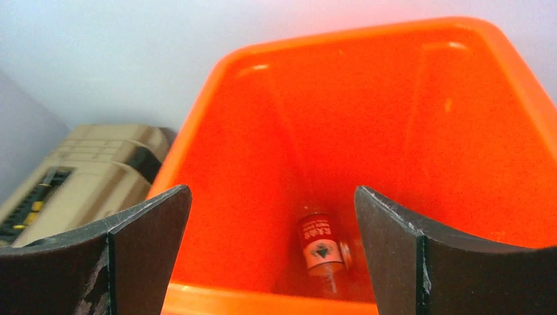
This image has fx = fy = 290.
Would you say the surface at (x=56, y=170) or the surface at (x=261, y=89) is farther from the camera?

The surface at (x=56, y=170)

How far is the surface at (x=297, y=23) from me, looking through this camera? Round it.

0.39 meters

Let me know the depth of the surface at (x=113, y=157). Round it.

0.54 meters

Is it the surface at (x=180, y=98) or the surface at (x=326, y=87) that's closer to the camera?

The surface at (x=326, y=87)

